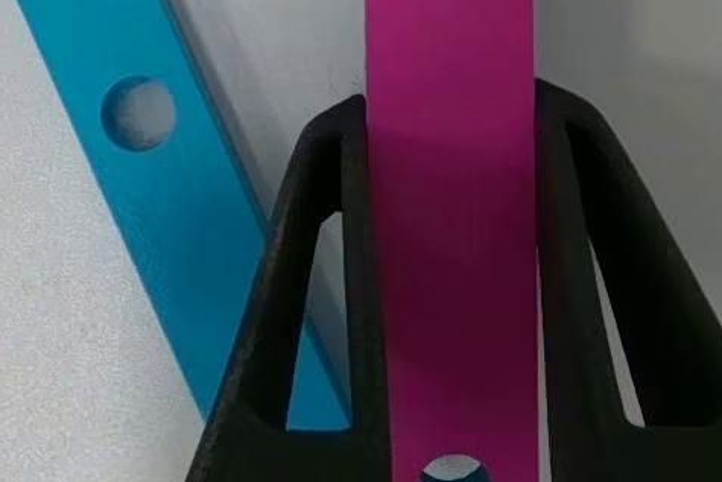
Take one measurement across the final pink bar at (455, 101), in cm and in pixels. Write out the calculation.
Physical size ~ 2.0 cm
Endpoints: (364, 104), (535, 100)
Size in the image = sqrt((535 - 364)**2 + (104 - 100)**2) = 171 px
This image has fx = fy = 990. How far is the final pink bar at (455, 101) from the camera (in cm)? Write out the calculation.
Distance from the camera = focal length * physical size / size in the image = 990 * 2.0 / 171 = 11.6 cm
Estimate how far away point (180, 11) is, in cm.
13.8
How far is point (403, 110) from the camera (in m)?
0.116
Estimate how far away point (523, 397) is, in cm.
11.9
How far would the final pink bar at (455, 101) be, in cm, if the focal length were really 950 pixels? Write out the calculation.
Distance from the camera = focal length * physical size / size in the image = 950 * 2.0 / 171 = 11.1 cm
